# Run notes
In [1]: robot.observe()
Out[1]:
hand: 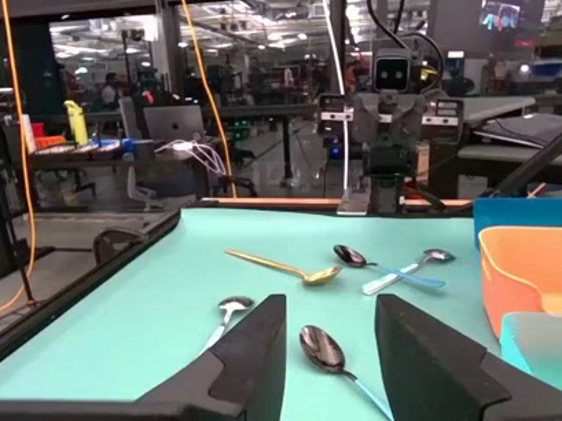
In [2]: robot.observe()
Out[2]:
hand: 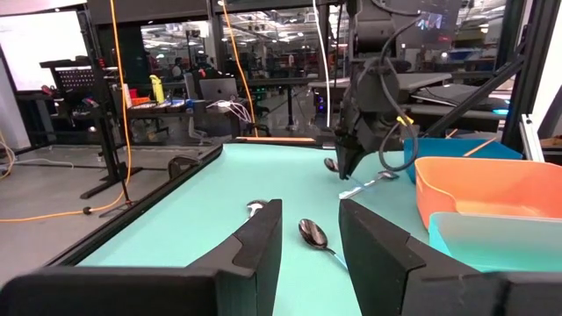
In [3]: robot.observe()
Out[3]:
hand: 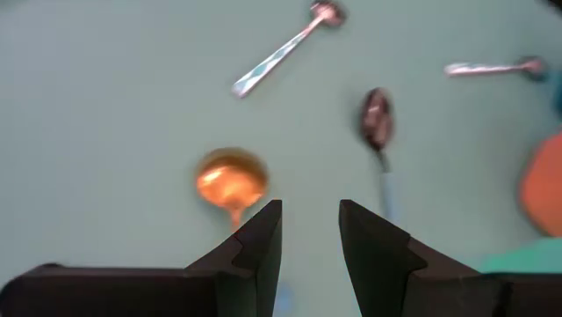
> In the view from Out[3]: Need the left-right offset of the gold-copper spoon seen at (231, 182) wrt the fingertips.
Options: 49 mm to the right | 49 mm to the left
49 mm to the left
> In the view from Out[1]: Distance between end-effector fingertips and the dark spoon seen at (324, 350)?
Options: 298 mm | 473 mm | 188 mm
298 mm
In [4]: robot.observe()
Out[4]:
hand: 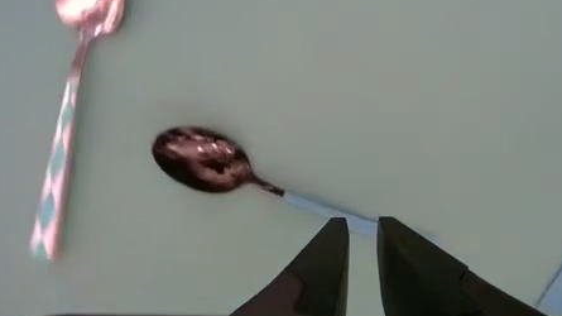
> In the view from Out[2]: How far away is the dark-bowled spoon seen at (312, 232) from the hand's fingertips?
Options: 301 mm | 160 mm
301 mm
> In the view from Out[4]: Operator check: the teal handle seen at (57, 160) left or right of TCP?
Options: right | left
left
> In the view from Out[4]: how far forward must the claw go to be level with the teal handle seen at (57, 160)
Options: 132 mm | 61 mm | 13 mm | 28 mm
132 mm
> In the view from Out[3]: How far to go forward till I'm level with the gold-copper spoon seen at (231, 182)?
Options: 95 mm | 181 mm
95 mm
